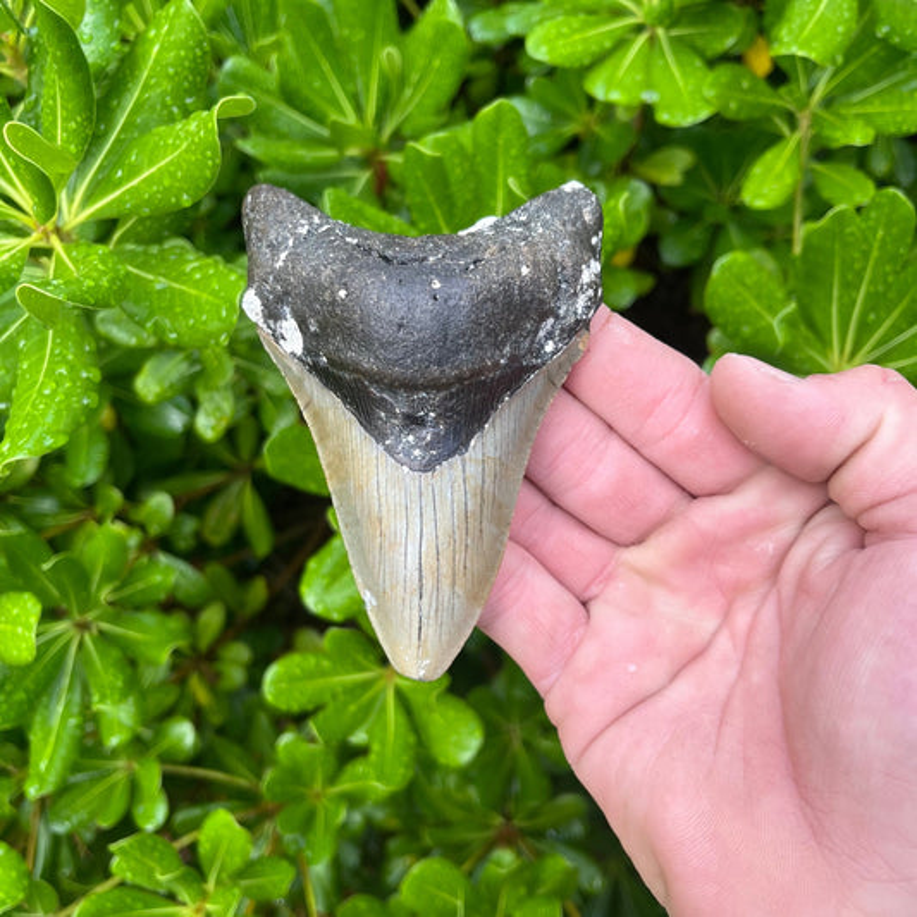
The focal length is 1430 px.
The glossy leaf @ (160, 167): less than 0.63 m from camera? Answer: yes
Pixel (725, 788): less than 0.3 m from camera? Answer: no
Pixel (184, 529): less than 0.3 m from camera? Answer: no
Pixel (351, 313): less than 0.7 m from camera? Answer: yes
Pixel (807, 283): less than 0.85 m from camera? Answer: yes
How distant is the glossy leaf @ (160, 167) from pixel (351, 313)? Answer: 6.7 cm
